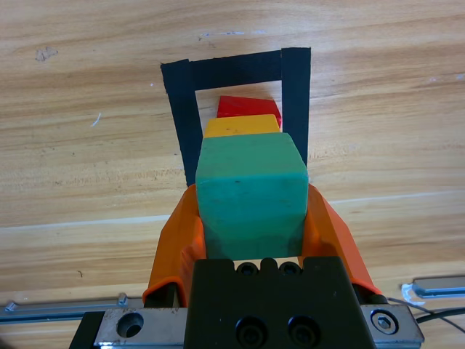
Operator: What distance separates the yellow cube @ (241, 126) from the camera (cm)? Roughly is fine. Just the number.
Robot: 16
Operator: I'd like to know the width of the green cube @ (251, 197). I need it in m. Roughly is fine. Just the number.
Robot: 0.04
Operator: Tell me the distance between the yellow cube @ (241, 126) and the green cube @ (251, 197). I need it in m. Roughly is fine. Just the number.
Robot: 0.06
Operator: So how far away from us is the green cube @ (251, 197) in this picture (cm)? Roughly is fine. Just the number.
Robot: 11
